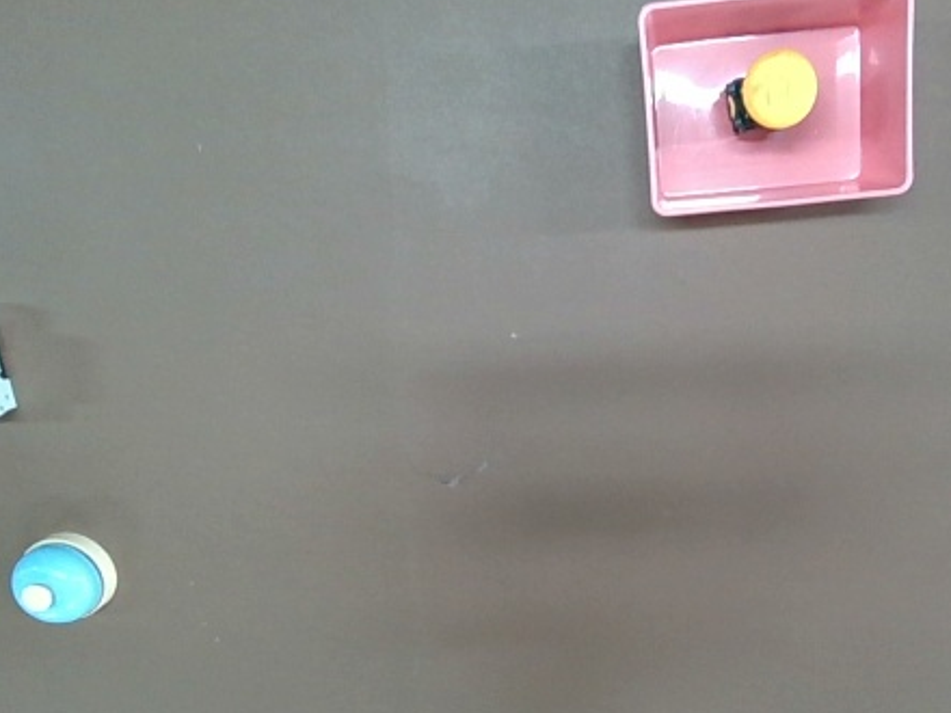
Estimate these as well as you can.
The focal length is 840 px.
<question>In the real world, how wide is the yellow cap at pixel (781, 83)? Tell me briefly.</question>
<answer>roughly 3.9 cm</answer>
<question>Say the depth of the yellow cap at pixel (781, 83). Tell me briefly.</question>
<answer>The camera is 43.4 cm from the yellow cap at pixel (781, 83).</answer>
